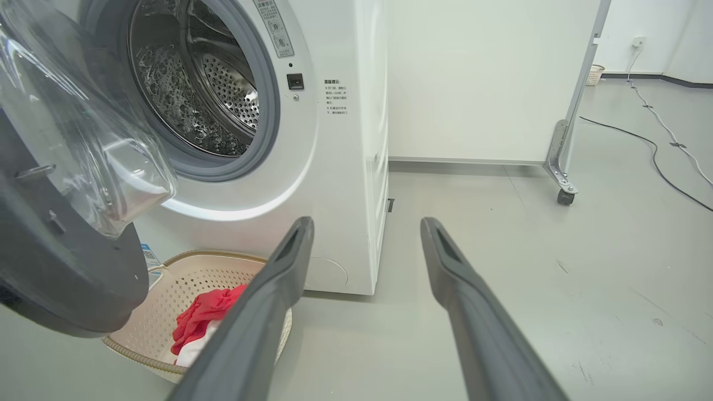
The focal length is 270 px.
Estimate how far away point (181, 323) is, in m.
0.493
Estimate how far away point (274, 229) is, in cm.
52.3
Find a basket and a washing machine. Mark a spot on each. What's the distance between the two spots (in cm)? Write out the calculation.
Basket: at (199, 272), depth ≈ 59.3 cm
Washing machine: at (265, 101), depth ≈ 39.7 cm
Offset in the image plane ≈ 35.8 cm
Depth offset = 59.3 − 39.7 = 19.6 cm
Total distance = √(offset in the image plane² + depth offset²) = √(35.8² + 19.6²) = 40.8 cm
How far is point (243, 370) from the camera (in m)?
0.058
